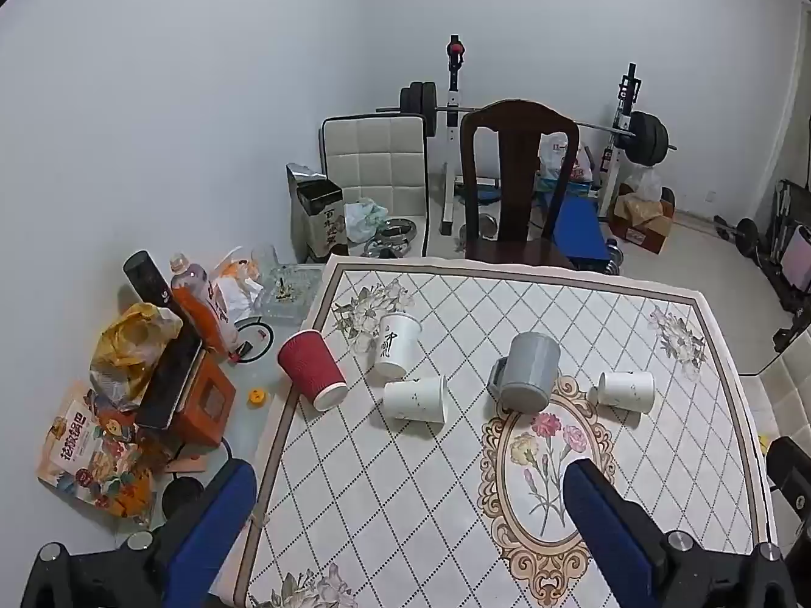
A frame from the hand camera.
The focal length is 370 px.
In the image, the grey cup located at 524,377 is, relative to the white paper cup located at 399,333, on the right.
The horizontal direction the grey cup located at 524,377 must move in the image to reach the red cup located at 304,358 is left.
